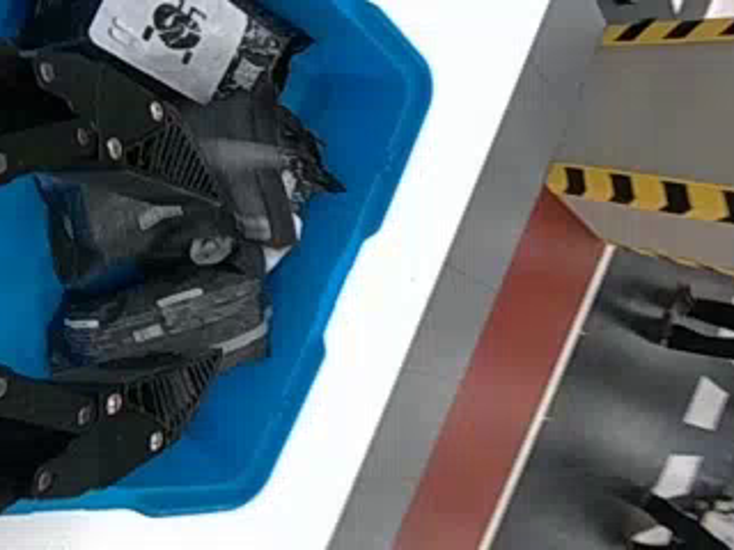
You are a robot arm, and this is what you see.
* **shallower of the surface at [285, 289] and the surface at [125, 315]:** the surface at [125, 315]
* **larger camera distance the surface at [586, 431] or the surface at [618, 104]:** the surface at [586, 431]
* **the surface at [24, 260] z-depth:** 26.9 cm
